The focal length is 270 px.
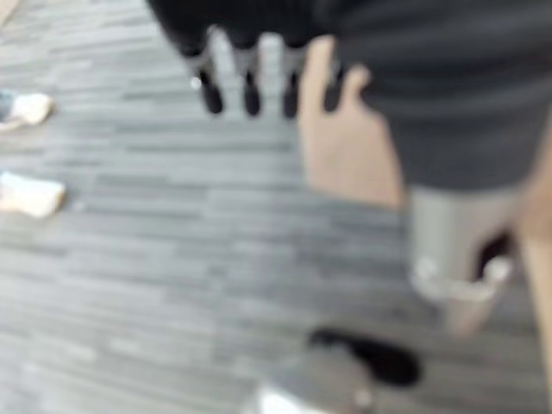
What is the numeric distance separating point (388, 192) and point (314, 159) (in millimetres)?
155

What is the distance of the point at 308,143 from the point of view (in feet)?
1.390

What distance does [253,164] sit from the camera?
0.690 metres

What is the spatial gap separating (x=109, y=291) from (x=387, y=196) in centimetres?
66.1

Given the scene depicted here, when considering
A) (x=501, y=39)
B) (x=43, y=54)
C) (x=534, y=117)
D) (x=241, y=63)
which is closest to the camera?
(x=501, y=39)

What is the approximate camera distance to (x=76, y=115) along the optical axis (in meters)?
0.898

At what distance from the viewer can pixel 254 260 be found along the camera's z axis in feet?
1.952

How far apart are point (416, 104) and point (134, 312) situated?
68.8 cm

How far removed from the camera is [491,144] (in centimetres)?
10.5

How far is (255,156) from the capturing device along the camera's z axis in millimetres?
697

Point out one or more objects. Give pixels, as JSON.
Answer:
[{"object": "grey striped carpet", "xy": [130, 216]}]

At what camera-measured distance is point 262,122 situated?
73.3 centimetres

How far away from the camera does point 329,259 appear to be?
56.1 centimetres

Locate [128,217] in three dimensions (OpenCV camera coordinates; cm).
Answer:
(-40.1, -1.2, 71.1)

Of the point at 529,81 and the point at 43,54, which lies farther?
the point at 43,54

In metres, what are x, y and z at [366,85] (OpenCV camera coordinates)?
(0.035, -0.057, 0.114)

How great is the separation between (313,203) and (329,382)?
1.389ft

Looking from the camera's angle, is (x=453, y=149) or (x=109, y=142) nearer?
(x=453, y=149)
